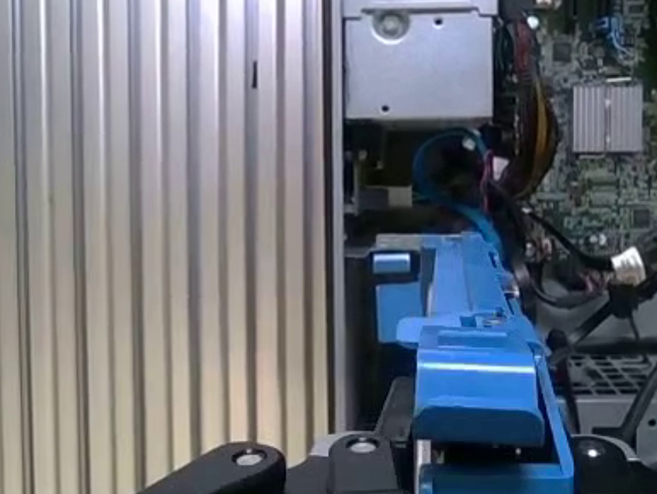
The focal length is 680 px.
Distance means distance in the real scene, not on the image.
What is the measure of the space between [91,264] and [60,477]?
5.89 inches

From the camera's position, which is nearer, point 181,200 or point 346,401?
point 346,401

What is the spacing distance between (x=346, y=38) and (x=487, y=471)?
0.700 ft

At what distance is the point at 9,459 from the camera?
0.50 metres

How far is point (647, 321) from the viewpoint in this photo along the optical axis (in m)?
0.43

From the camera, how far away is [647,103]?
398mm

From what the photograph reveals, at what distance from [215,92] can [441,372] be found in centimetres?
37.9

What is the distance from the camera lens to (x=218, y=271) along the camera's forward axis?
0.47m

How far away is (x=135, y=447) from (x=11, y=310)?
126mm

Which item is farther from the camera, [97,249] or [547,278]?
[97,249]

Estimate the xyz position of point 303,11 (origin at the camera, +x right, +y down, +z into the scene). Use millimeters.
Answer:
(-16, -157, 444)

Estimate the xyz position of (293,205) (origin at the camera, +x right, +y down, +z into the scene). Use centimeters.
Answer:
(-2.2, -2.8, 45.6)

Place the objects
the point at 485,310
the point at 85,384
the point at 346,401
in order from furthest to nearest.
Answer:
the point at 85,384 → the point at 346,401 → the point at 485,310

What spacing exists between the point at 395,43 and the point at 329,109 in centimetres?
4.0

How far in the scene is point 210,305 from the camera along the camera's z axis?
18.53 inches

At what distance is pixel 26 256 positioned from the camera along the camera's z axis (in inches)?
19.24

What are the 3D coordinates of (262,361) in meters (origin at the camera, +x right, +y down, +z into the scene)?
(-0.043, 0.077, 0.471)

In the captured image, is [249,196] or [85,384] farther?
[85,384]

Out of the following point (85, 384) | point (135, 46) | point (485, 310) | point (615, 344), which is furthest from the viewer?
point (85, 384)

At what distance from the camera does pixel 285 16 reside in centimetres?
44.6

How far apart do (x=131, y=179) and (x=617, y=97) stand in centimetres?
32.2

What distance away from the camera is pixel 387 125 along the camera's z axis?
0.31m

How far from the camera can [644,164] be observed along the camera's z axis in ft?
1.32
